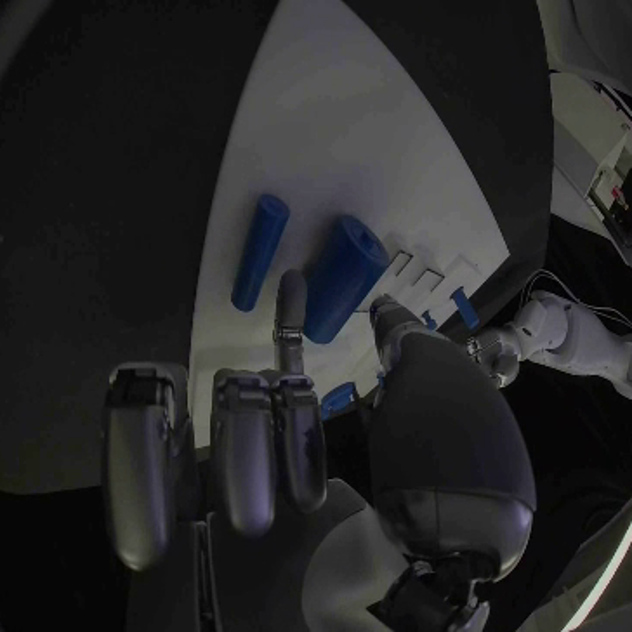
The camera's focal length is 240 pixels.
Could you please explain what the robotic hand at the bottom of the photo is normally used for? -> It is normally used for grasping and handling objects.
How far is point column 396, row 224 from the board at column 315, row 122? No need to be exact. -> 0.08 m
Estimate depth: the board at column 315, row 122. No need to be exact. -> 0.08 m
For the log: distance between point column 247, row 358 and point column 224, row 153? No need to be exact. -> 0.12 m
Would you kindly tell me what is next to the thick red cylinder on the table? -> The thick cylinder is actually blue, not red.
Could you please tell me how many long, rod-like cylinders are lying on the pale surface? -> There are two long cylinders lying on the pale surface.
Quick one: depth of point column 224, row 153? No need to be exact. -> 0.08 m
